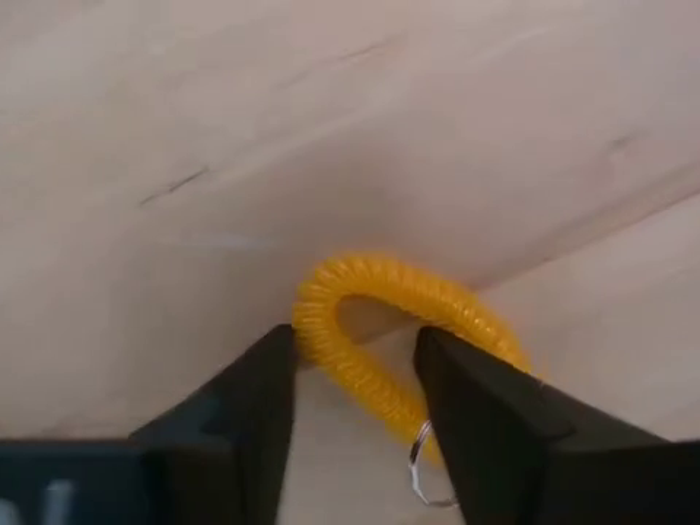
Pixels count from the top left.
closer: the surface at [248, 362] or the surface at [129, 215] ... the surface at [248, 362]
distance from the surface at [235, 26] to the orange spring keychain at [395, 328] ... 7 cm
camera range to the orange spring keychain at [395, 328] ... 11 cm
the surface at [169, 400] distance from lens ... 11 cm
Euclidean distance the surface at [129, 215] to the surface at [305, 328] ... 5 cm
the surface at [305, 328] observed depth ... 10 cm
